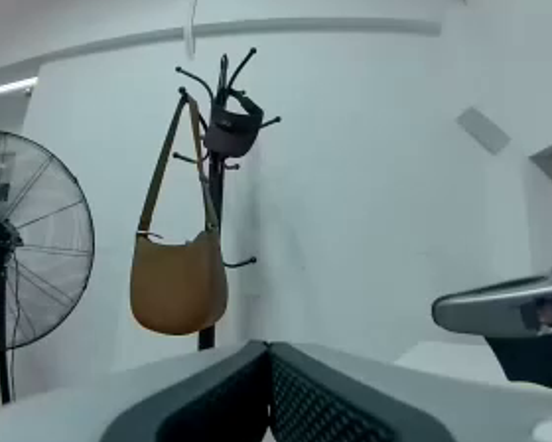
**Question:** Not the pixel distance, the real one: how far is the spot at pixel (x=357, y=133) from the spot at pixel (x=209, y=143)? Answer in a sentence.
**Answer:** That's roughly 677 mm.

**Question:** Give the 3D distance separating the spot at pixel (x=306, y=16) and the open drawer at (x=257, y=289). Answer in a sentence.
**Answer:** This photo doesn't show any open drawer.

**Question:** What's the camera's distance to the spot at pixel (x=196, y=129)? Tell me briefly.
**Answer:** Somewhere near 768 mm.

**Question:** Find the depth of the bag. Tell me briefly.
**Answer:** Maybe 691 mm.

